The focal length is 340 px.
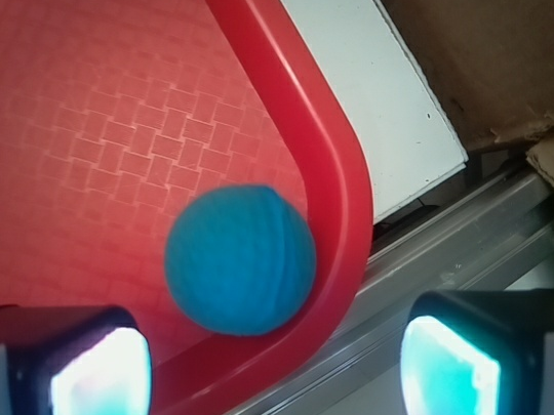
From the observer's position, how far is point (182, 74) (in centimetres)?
11.1

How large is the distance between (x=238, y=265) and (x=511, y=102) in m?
0.12

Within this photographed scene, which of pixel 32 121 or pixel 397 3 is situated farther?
pixel 397 3

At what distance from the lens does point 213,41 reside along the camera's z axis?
0.11 meters

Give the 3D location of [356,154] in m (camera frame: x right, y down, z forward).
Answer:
(0.024, -0.016, 0.103)

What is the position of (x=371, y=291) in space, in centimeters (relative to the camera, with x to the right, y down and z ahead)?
(3.1, 2.7, 11.1)

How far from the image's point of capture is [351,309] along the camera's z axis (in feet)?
0.36

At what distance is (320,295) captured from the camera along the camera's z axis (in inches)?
3.98

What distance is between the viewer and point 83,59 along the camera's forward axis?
0.350 feet

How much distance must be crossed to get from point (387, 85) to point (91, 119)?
108 millimetres

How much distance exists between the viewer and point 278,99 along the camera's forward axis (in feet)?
0.36

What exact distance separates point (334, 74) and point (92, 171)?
0.09 meters

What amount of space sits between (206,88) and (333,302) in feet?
0.26

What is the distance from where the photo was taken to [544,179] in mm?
119

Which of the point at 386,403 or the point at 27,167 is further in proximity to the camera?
the point at 386,403

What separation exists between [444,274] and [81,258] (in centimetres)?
12.2

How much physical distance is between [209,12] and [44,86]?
0.06 meters

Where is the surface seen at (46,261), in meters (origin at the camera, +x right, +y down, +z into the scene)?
(-0.075, 0.018, 0.104)

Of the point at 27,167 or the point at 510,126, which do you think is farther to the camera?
the point at 510,126

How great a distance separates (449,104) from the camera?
5.74 inches

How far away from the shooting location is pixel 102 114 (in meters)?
0.11
